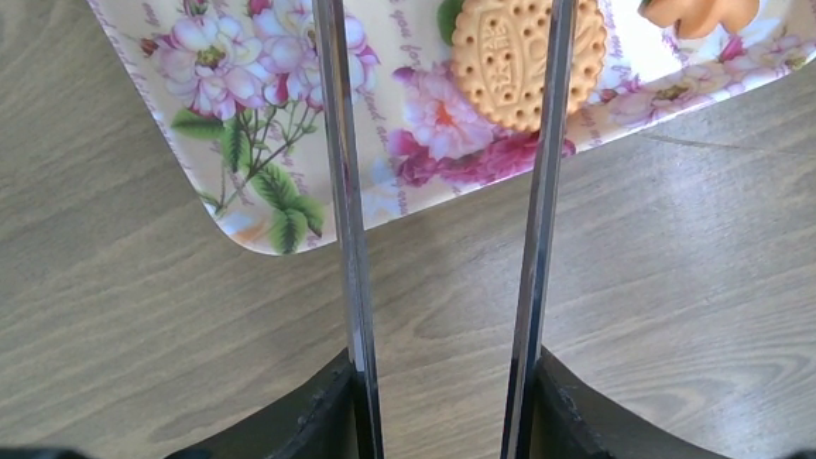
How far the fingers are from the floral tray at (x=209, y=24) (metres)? 0.131m
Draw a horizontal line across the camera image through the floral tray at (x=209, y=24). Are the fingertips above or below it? below
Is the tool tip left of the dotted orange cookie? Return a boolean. true
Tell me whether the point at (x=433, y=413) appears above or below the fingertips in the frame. below
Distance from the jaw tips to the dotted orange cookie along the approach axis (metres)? 0.083m
